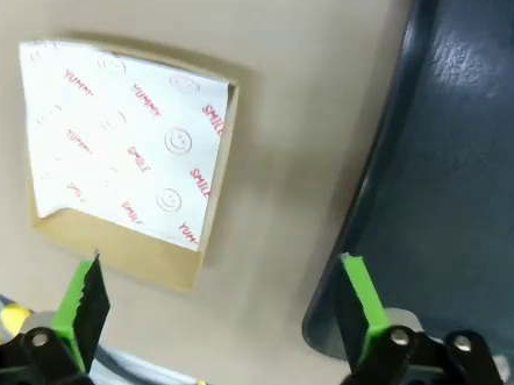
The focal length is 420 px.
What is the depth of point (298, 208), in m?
0.261
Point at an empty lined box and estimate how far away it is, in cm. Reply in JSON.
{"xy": [130, 159], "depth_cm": 28.1}
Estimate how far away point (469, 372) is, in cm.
7.6
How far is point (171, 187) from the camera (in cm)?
28.0
